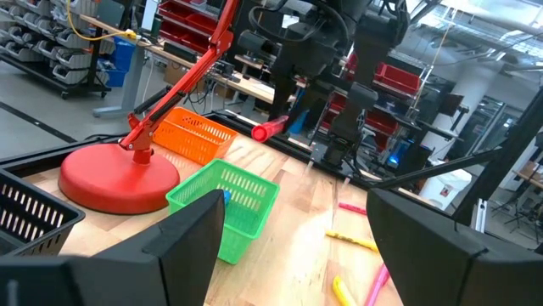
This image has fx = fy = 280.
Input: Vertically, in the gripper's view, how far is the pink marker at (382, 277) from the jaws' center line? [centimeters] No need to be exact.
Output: down: 26 cm
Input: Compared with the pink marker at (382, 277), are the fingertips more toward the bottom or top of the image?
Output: top
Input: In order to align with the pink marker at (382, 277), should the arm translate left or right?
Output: right
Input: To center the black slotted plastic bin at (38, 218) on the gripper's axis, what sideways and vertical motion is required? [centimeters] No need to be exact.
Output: left: 23 cm and down: 8 cm
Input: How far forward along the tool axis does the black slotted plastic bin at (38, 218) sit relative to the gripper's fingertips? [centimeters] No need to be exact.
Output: ~12 cm
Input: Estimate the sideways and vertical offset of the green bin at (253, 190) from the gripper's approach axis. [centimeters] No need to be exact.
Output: left: 4 cm and down: 15 cm
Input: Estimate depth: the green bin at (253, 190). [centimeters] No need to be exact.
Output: ~44 cm
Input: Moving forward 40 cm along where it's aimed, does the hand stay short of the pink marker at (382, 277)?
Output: no
